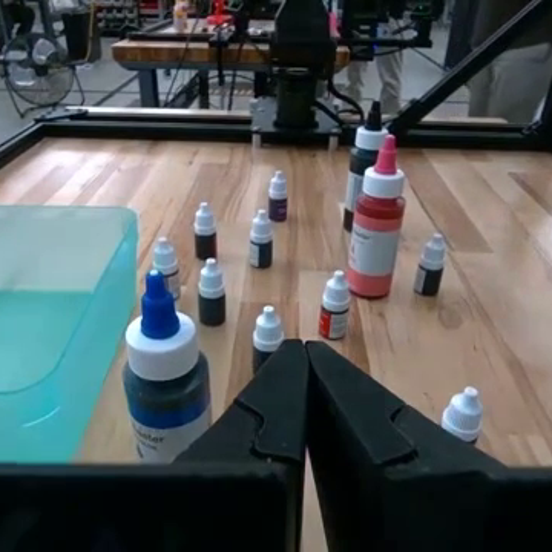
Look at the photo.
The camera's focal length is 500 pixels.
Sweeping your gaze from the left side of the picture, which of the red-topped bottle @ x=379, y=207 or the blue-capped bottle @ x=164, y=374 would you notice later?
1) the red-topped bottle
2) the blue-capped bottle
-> 1
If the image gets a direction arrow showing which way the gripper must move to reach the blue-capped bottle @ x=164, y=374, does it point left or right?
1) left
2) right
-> 1
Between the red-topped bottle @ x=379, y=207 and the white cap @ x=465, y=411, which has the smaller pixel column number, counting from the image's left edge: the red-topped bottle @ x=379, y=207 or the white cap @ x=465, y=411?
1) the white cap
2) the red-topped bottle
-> 2
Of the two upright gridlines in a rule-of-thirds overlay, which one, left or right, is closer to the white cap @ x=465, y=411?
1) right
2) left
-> 1
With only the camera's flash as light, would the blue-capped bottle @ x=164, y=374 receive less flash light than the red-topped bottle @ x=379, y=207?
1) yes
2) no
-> 2
